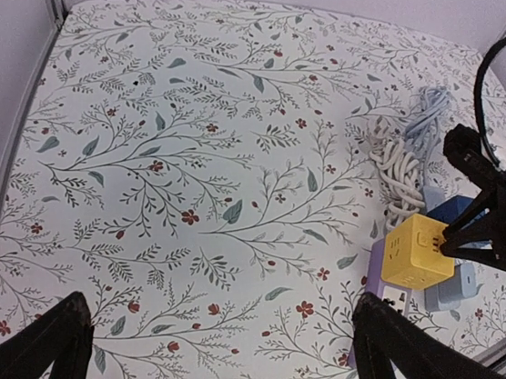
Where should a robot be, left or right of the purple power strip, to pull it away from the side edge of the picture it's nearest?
Left.
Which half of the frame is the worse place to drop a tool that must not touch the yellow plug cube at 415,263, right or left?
Right.
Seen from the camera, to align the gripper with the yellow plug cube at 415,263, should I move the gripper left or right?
Right.
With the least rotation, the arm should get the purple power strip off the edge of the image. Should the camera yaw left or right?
Left.
